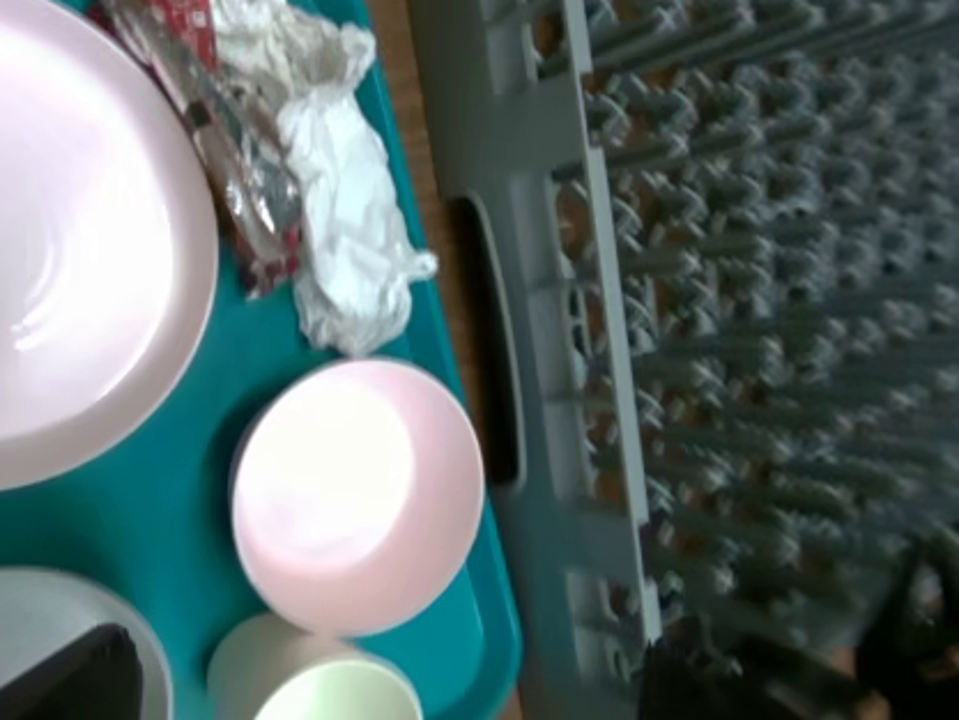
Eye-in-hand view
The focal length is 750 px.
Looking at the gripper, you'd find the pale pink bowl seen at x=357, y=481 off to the left in this shot.
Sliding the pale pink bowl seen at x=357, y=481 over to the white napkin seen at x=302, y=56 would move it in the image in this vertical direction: up.
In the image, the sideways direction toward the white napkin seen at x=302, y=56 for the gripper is left.
